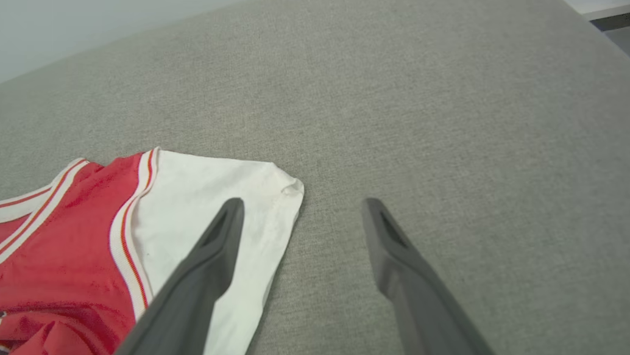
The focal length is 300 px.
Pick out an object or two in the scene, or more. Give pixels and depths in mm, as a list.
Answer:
- garment [31,254]: 197 mm

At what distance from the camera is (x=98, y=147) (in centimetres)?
25.7

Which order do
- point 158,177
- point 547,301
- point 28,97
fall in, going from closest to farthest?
1. point 547,301
2. point 158,177
3. point 28,97

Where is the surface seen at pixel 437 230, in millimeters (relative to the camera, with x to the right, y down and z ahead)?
(74, 32, 182)

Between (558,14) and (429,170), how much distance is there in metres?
0.22

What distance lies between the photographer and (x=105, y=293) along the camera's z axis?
175 millimetres

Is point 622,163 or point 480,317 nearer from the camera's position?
point 480,317

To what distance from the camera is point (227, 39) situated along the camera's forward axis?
320mm

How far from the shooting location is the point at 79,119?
0.29 meters

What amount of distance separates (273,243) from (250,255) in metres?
0.02

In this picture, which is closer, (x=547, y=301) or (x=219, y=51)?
(x=547, y=301)

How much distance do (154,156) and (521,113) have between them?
0.897ft

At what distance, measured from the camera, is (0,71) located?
562 millimetres

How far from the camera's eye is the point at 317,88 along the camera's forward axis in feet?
0.83

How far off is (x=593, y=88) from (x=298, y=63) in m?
0.23

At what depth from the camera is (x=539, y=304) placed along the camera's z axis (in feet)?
0.51

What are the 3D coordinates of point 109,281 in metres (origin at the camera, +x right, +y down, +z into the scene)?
(-0.132, 0.067, 0.178)

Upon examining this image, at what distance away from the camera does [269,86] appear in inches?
10.33
